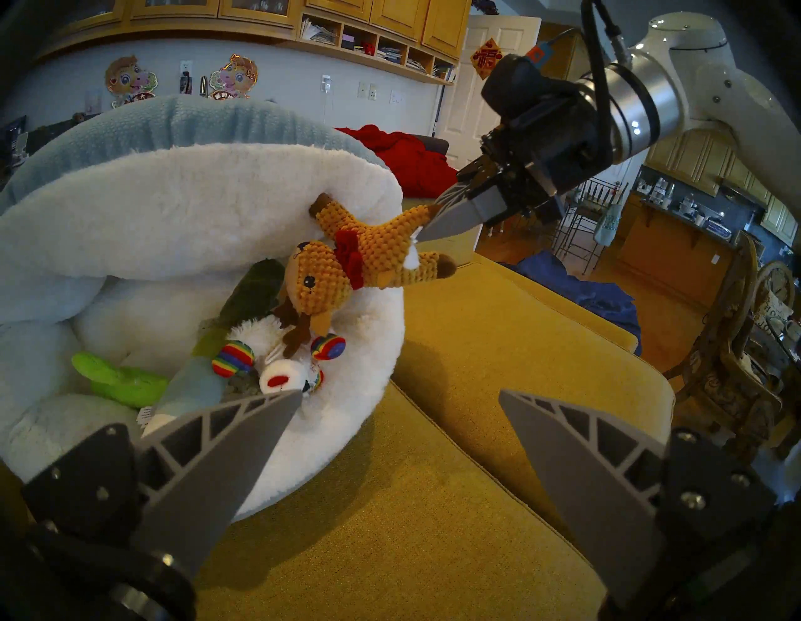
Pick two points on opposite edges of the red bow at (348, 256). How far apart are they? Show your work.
Physical size ≈ 5.4 cm
Opposite edges: (343, 229), (355, 290)
Size in the image = √((355 − 343)² + (290 − 229)²) = 62 px
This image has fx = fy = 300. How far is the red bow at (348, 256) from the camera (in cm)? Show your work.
Distance = focal length × physical size ÷ size in the image = 300 × 5.4 ÷ 62 = 26.1 cm
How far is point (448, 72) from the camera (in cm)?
216.3
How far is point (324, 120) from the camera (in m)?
1.97
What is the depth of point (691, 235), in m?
2.96
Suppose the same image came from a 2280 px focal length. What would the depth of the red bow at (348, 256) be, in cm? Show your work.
Distance = focal length × physical size ÷ size in the image = 2280 × 5.4 ÷ 62 = 198.6 cm
